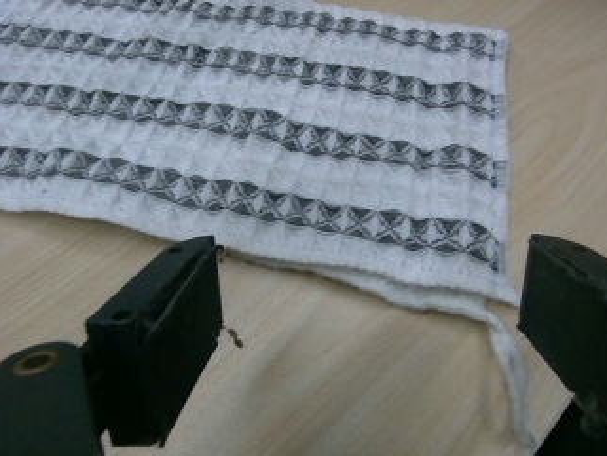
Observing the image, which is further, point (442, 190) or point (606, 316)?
point (442, 190)

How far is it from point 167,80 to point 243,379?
13.6 centimetres

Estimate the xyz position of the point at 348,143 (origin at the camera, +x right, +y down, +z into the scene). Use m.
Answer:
(0.018, -0.034, 0.164)

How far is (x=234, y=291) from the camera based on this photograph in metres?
0.139

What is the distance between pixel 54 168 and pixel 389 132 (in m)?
0.133

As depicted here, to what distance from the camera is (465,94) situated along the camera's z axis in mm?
173

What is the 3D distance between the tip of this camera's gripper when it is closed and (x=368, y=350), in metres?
0.032

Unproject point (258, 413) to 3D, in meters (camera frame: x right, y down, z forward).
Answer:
(-0.012, 0.053, 0.119)

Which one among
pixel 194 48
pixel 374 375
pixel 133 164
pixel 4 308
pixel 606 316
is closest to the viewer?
pixel 606 316

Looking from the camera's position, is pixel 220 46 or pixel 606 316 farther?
pixel 220 46

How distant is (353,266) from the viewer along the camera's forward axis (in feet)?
0.442

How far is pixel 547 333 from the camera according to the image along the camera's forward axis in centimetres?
8.2

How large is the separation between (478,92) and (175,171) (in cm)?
13.1

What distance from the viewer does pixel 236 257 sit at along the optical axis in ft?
0.475

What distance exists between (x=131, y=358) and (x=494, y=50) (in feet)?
0.641

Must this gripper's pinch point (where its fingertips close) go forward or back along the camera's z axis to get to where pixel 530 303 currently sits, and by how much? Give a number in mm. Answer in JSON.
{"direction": "back", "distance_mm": 25}

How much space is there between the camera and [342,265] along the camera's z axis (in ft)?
0.442

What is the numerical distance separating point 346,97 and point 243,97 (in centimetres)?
4.4

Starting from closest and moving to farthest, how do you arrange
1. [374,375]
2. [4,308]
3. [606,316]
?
1. [606,316]
2. [374,375]
3. [4,308]

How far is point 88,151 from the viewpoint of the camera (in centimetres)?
17.1

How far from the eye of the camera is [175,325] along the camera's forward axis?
7.6 centimetres

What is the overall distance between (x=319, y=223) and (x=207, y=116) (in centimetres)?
7.1

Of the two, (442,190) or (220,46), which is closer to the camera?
(442,190)

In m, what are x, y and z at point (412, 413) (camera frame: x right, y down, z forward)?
(0.031, 0.053, 0.114)

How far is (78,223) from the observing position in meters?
0.157

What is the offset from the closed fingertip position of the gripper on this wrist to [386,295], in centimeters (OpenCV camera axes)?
(0.7, 1.4, 1.9)

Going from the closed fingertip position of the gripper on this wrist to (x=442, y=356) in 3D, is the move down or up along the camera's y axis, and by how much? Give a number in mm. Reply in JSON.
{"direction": "down", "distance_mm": 31}
